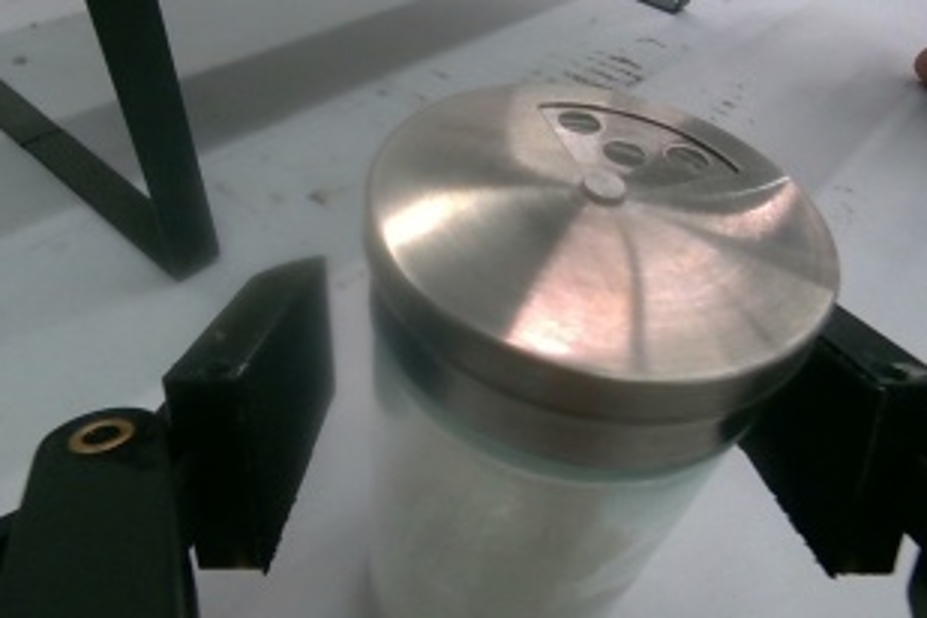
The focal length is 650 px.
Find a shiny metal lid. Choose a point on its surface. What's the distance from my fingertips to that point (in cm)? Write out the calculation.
Where the fingertips would meet: pixel (512, 326), depth ≈ 11.4 cm
Shiny metal lid: pixel (604, 250), depth ≈ 6.2 cm
Forward = object depth - fingertip depth = 6.2 - 11.4 = -5.2 cm
Right of the fingertips ≈ 0.5 cm
Down from the fingertips ≈ -1.1 cm
Straight-line distance = √(forward² + right² + down²) = √((-5.2)² + 0.5² + (-1.1)²) = 5.3 cm
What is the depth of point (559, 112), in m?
0.079
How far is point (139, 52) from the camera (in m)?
0.142
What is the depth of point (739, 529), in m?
0.153
